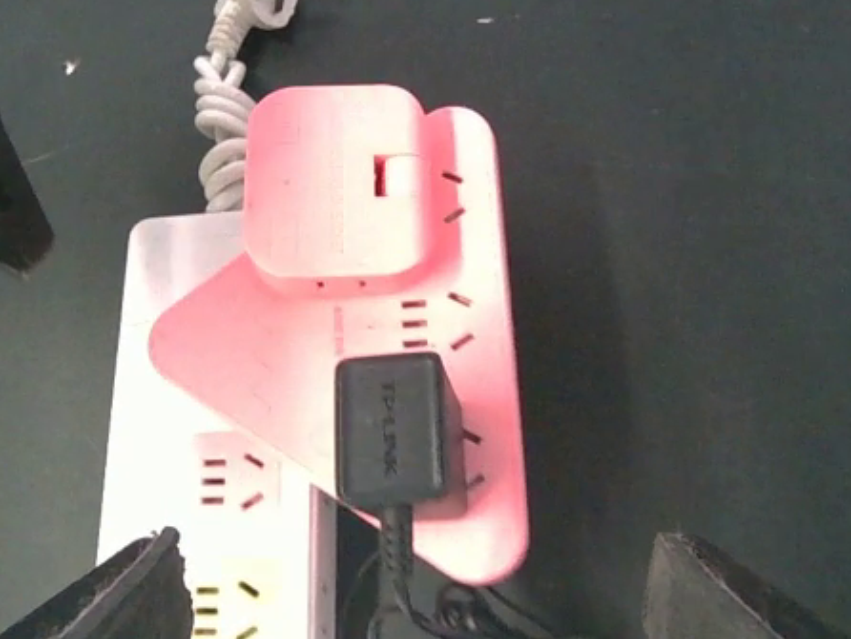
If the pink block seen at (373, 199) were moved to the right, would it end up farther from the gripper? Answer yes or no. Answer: No
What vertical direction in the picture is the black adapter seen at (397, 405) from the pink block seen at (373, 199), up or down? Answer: down
